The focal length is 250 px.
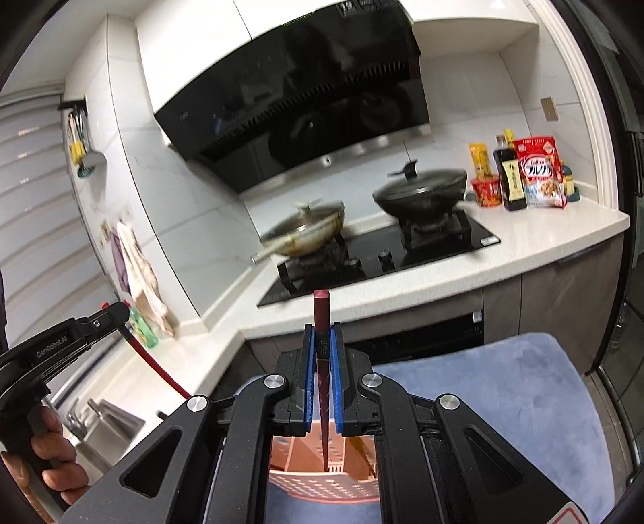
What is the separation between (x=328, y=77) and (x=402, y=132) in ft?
1.284

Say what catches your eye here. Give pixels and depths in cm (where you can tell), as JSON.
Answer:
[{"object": "red cereal bag", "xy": [539, 173]}, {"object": "sauce bottle", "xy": [511, 177], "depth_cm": 62.4}, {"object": "dark chopstick", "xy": [323, 383]}, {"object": "blue mat", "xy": [503, 403], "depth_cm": 26.5}]

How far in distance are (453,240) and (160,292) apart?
0.968 meters

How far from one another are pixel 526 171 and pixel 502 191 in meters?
0.130

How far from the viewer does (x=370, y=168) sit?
989 millimetres

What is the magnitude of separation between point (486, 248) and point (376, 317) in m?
0.350

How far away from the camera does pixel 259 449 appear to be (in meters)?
0.048

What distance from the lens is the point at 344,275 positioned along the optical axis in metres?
0.745

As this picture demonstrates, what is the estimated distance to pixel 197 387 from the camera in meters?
0.495

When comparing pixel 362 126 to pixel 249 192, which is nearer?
pixel 362 126

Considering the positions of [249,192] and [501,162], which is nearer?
[501,162]

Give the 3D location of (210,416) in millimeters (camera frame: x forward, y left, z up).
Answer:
(60, 34, -43)

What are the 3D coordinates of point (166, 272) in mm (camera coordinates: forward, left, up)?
(688, 505, -4)

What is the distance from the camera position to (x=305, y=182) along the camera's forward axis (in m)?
1.065

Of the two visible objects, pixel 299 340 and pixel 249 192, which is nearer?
pixel 299 340

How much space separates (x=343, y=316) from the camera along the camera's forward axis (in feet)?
1.994

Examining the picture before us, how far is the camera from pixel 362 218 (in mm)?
1095

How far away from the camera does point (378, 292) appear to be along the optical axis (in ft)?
1.956
